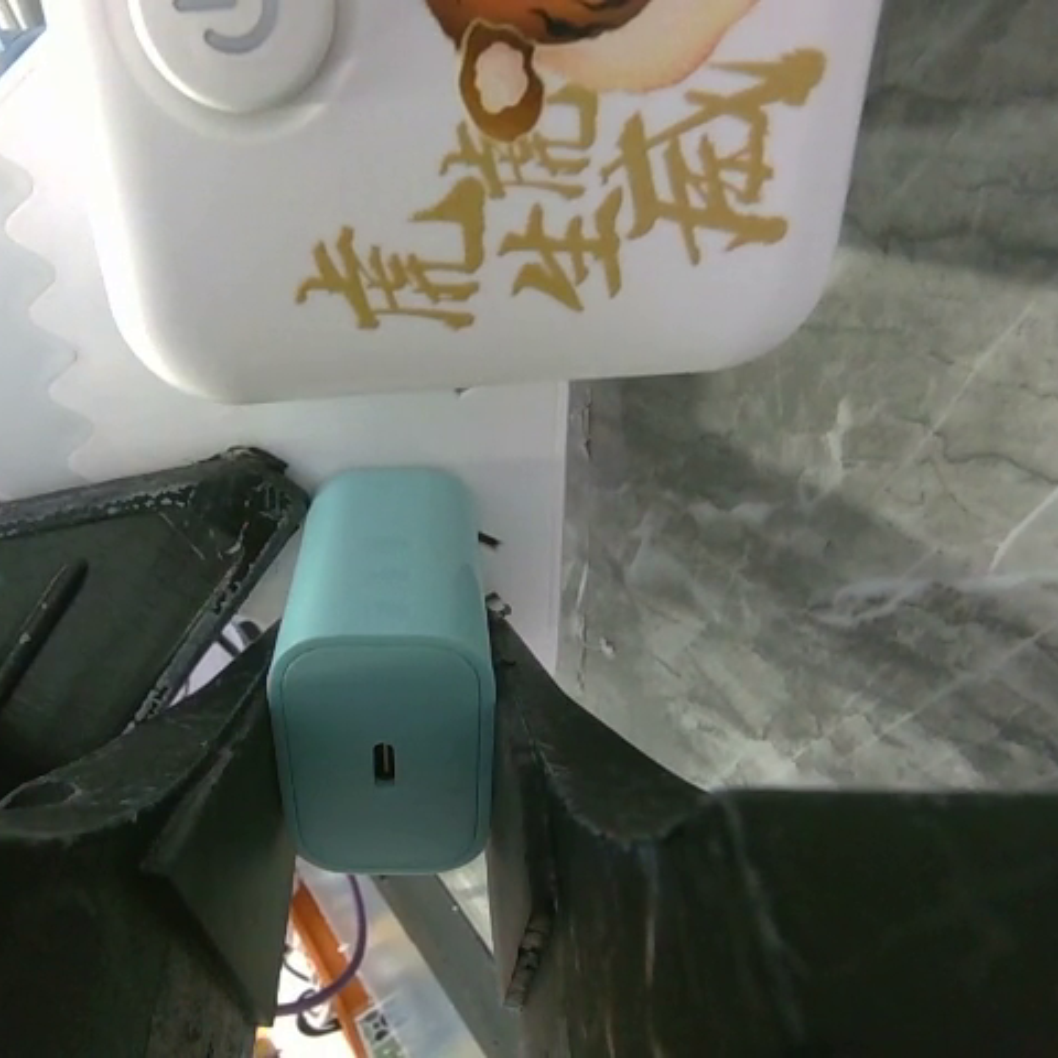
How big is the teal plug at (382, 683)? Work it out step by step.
True size: about 5.7 cm
Opposite edges: (382, 470), (382, 871)
Size in the image = 871 - 470 = 401 px
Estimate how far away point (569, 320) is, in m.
0.084
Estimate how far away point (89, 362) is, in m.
0.124
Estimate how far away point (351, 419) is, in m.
0.130
